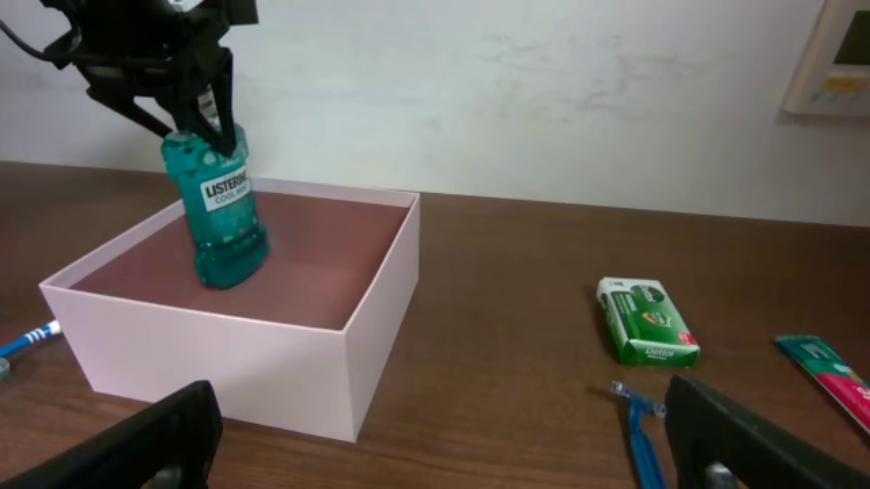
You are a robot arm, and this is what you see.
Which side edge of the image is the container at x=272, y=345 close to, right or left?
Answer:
left
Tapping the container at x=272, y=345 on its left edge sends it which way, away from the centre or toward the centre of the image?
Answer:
toward the centre
